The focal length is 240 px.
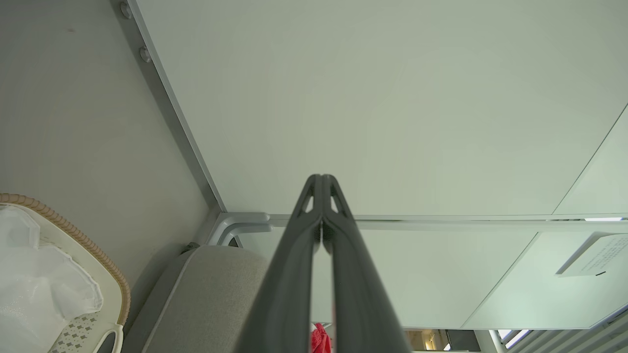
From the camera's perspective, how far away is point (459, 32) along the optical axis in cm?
49.5

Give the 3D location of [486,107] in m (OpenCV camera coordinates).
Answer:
(0.427, -0.198, 0.579)

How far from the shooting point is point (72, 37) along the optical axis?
1.451ft

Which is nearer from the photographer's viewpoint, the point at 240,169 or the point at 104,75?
the point at 104,75

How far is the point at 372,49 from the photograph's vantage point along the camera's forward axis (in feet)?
1.746

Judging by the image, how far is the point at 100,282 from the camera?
1.216 feet

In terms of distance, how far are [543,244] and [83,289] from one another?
1.249m

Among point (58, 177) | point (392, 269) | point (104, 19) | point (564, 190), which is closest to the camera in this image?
point (58, 177)

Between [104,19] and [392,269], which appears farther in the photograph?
[392,269]

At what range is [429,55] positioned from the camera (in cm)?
52.9

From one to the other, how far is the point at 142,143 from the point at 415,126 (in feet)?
2.411

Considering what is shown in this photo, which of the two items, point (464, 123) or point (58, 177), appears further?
point (464, 123)

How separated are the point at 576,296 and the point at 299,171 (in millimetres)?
1341

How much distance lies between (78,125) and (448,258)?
1154 millimetres

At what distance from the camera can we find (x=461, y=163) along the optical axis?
686 millimetres

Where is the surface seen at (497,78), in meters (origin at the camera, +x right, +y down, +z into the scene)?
(0.424, -0.253, 0.537)

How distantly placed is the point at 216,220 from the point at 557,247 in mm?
1268

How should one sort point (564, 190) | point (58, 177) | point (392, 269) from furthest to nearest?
1. point (392, 269)
2. point (564, 190)
3. point (58, 177)

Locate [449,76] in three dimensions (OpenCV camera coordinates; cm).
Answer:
(31.6, -26.0, 55.1)

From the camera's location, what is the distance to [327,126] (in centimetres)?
65.3

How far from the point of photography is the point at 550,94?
53.8 centimetres

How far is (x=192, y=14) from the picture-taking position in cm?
50.3

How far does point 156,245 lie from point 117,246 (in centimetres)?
12.1
